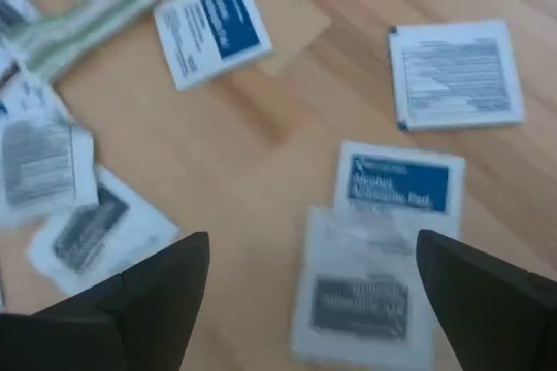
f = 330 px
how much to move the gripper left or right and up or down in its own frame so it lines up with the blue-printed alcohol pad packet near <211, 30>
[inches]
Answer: Left: 1.8 inches, then up: 2.8 inches
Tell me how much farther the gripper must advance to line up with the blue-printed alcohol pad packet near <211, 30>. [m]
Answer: Approximately 0.083 meters
